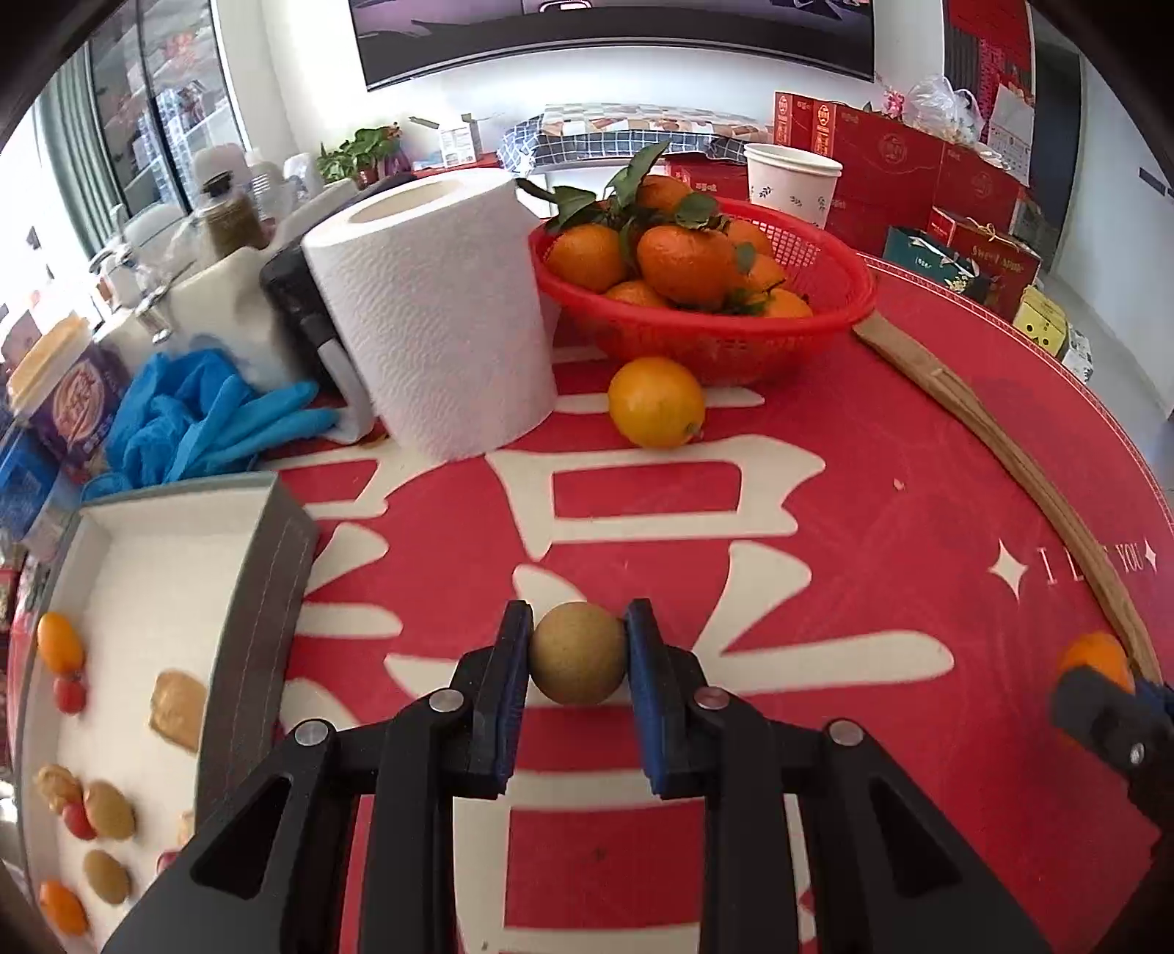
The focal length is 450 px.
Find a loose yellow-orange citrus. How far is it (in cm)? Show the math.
Position in the image: (655, 402)
Edge pixels: (607, 402), (705, 402)
Apparent size = 705 − 607 = 98 px
Real size ≈ 3.6 cm
Distance = focal length × real size / apparent size = 450 × 3.6 / 98 = 16.5 cm
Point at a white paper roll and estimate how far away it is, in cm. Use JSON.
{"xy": [441, 309], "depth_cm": 13.4}
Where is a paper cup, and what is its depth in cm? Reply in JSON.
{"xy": [793, 184], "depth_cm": 22.1}
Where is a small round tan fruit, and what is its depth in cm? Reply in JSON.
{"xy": [578, 655], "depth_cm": 10.2}
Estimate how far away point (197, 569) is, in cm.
15.7
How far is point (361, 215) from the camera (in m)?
0.131
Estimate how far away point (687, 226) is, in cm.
15.4
